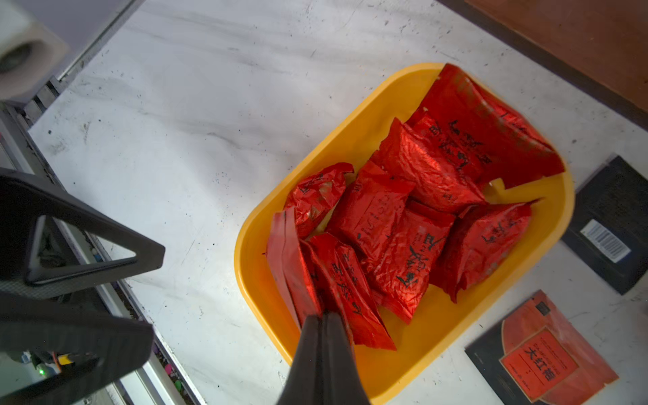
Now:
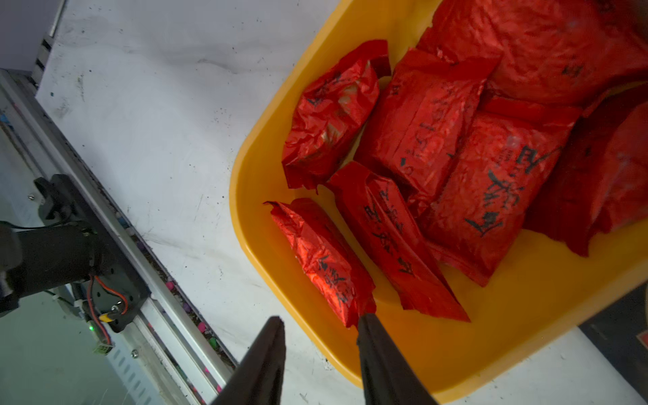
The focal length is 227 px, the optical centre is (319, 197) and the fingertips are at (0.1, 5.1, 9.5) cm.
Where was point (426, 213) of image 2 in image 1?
[372, 272]
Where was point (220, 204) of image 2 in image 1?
[209, 250]
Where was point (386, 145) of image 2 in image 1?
[349, 223]
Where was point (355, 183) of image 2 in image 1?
[327, 247]
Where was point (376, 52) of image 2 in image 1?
[345, 167]
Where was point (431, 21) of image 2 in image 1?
[379, 147]
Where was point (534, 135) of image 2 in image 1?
[432, 227]
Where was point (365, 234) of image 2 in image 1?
[332, 283]
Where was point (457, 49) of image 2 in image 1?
[392, 169]
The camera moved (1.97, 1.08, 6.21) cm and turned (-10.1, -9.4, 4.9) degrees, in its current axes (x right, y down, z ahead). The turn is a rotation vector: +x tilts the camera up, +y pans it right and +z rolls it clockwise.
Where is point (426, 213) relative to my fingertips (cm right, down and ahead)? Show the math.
Match in image 1: (372, 272)
Lens distortion: small, but non-square pixels can throw off triangulation
Estimated depth ≈ 14.3 cm
Right of the camera = (x − centre x) × depth ÷ focal length = (426 − 319) × 14.3 ÷ 227 = 6.7 cm
Down from the camera = (y − centre y) × depth ÷ focal length = (213 − 197) × 14.3 ÷ 227 = 1.0 cm
Offset = (right, down, depth) − fingertips = (6.7, 1.0, 14.3) − (0.1, 5.1, 9.5) = (6.6, -4.1, 4.8) cm
Between the fingers? no
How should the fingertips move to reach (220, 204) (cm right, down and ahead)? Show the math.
Match in image 1: (209, 250)
Lens distortion: small
Corrected for the turn = (209, 250) rotated by (10.1, 9.4, -4.9) degrees = (257, 214)
Disparity in x = 257 − 220 = 37 px
Pixels from centre = 257 − 319 = -62 px
Depth = (focal length × move right − pixels from centre × move ahead) ÷ disparity = (227 × 1.97 − (-62) × 6.21) ÷ 37 = (447.19 − (-385.02)) ÷ 37 = 832.21 ÷ 37 = 22.5 cm
Right of the camera = (x − centre x) × depth ÷ focal length = (220 − 319) × 22.5 ÷ 227 = -9.8 cm
Down from the camera = (y − centre y) × depth ÷ focal length = (204 − 197) × 22.5 ÷ 227 = 0.7 cm
Offset = (right, down, depth) − fingertips = (-9.8, 0.7, 22.5) − (0.1, 5.1, 9.5) = (-9.9, -4.4, 13.0) cm
Between the fingers? no
